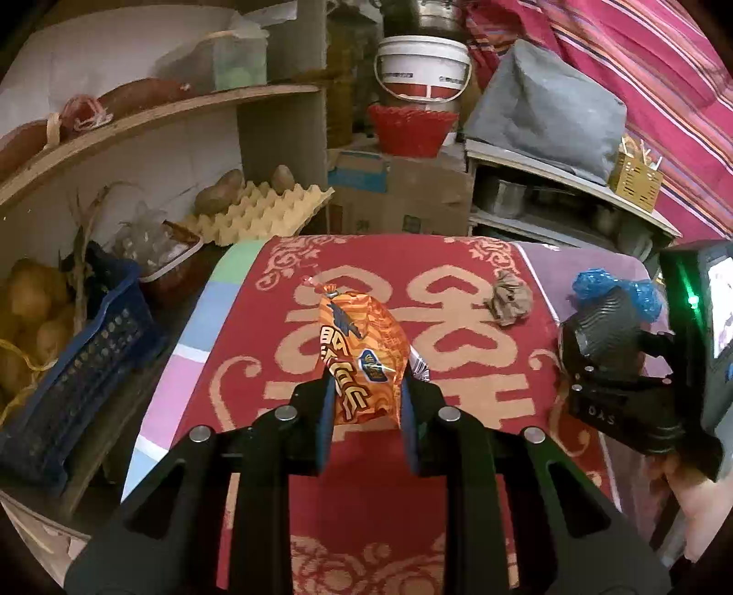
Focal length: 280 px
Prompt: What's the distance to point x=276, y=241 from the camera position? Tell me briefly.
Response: The scene depth at point x=276, y=241 is 358 mm.

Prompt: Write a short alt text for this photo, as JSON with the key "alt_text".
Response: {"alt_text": "A gripper's two jaws at an orange snack wrapper above a table with a red and gold patterned cover, with cluttered shelves around it."}

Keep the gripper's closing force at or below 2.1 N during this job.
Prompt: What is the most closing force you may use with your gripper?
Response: 2.1 N

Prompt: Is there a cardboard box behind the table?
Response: Yes, there is a cardboard box behind the table.

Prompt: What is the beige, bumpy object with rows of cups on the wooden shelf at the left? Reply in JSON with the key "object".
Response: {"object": "egg carton tray"}

